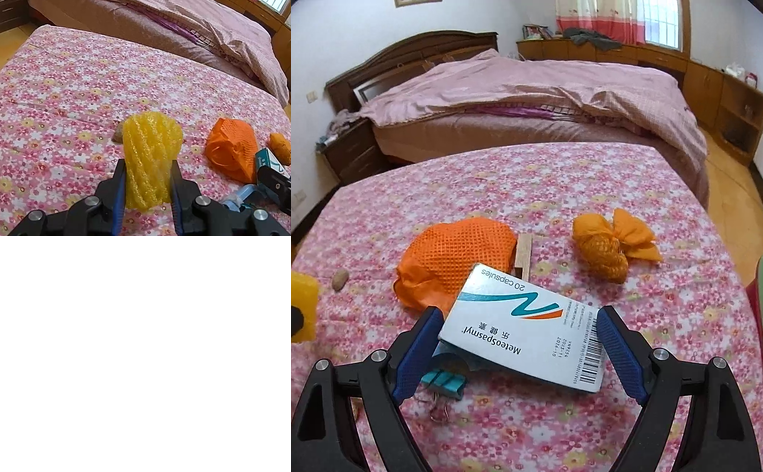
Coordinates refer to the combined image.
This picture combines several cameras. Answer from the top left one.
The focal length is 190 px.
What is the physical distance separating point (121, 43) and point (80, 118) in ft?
0.603

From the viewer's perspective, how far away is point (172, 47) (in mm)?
767

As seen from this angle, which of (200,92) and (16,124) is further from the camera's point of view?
(200,92)

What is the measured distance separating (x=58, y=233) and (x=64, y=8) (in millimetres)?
1248

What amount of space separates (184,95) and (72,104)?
0.520ft

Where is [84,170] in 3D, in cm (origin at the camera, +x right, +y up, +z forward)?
(-5.3, -4.6, 15.5)

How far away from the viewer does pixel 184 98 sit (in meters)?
0.271

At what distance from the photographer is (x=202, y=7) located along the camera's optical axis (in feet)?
3.775

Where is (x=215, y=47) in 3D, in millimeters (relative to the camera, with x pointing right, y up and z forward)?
(295, 296, 726)

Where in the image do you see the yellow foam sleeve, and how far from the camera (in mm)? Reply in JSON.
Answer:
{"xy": [150, 155], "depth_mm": 107}

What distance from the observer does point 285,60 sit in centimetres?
216.2

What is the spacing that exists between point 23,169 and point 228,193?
202 mm

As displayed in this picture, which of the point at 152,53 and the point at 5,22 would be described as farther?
the point at 5,22

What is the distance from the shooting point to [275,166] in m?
0.185

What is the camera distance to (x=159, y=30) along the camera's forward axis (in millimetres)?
775

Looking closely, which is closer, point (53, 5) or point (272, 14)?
point (53, 5)

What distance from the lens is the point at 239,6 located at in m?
2.308

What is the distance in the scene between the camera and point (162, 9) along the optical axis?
2.523 ft
